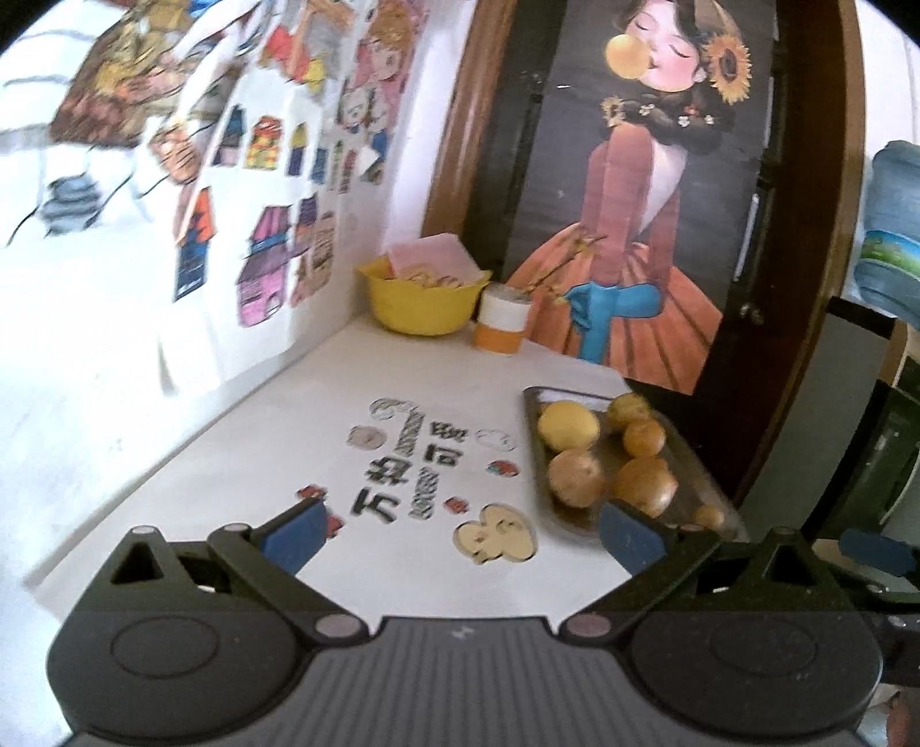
- In a coordinate system for this image where y increases upward, would the pale fruit seen at (567, 424) get a higher y value than the orange-and-white cup?
[1] no [2] yes
- [1]
- A scanner reads this picture one horizontal line at a time, beginning with the bottom line. Which of the orange-and-white cup or the pale fruit seen at (567, 424) does it reach first?
[1] the orange-and-white cup [2] the pale fruit
- [2]
